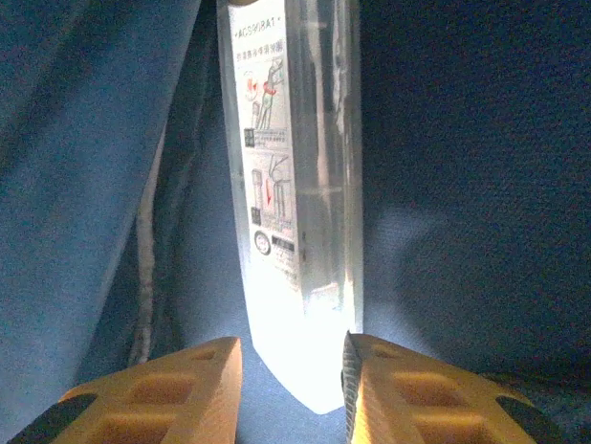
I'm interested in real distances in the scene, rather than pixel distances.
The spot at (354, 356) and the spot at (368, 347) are 0.4 centimeters apart.
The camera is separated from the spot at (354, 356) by 8.1 centimeters.
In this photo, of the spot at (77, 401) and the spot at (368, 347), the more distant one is the spot at (368, 347).
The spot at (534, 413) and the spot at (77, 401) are 7.4 centimeters apart.
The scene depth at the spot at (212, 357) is 7.9 centimeters.
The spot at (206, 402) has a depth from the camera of 6.2 centimeters.
